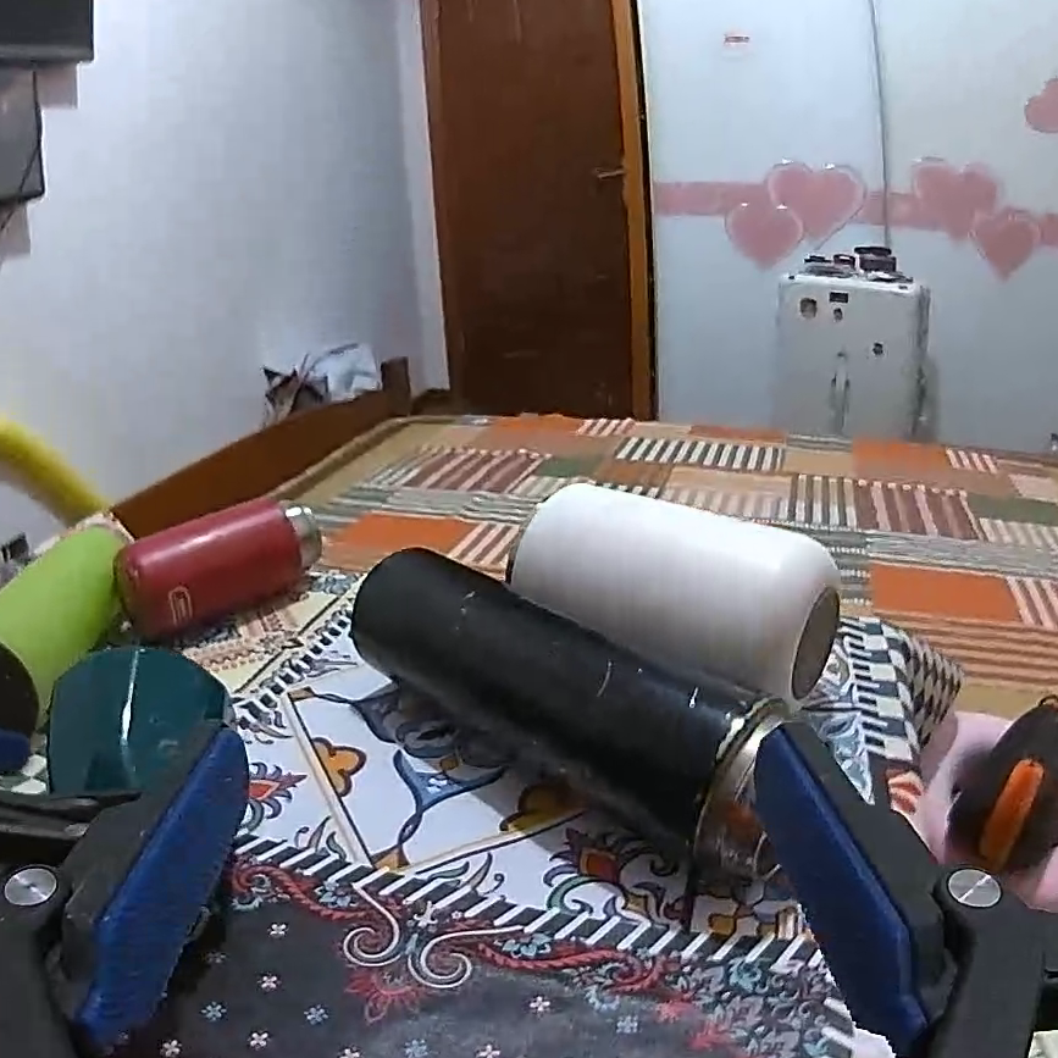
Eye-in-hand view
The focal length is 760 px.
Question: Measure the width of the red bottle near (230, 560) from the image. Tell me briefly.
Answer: About 6.0 centimeters across.

